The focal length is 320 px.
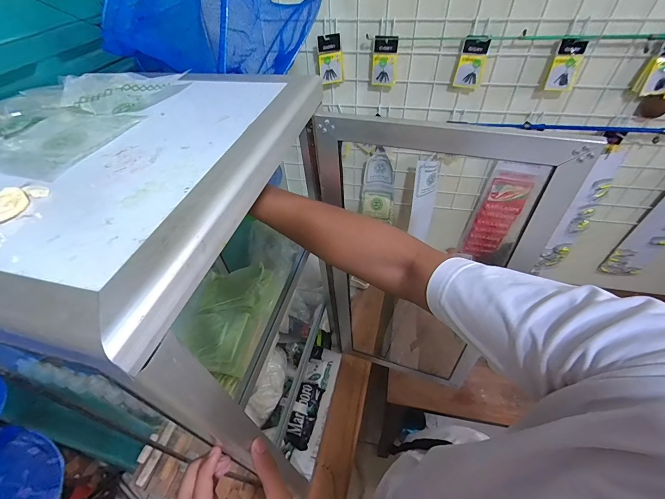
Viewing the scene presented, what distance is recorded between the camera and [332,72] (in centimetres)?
70.7

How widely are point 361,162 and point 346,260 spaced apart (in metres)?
0.544

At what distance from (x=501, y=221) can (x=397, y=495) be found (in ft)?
2.377

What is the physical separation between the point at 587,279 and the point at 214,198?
46.25 inches

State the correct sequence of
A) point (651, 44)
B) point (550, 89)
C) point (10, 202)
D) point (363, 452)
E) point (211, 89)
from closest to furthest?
point (10, 202) < point (211, 89) < point (651, 44) < point (550, 89) < point (363, 452)

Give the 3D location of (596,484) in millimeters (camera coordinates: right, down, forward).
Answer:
(171, 153, 206)

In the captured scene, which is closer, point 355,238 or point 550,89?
point 355,238

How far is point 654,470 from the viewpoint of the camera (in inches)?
7.29

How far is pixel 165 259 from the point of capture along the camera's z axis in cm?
19.0

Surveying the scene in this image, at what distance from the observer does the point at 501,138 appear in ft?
1.053

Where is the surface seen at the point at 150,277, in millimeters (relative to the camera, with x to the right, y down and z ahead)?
(-104, 16, 182)

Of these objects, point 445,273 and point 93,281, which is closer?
point 93,281

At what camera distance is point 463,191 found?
0.879 m

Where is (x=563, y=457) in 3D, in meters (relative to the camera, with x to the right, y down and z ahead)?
(0.167, 0.150, 0.230)

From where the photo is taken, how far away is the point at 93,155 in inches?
11.03

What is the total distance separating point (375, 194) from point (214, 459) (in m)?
0.773

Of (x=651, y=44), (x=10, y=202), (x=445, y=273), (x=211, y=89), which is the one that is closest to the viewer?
(x=10, y=202)

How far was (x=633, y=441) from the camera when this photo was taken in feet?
0.642

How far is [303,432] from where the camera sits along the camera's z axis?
669mm

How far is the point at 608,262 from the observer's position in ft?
3.065

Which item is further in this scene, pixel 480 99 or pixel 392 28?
pixel 480 99

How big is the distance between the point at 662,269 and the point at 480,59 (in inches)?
32.04

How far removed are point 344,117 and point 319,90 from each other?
4.8 cm
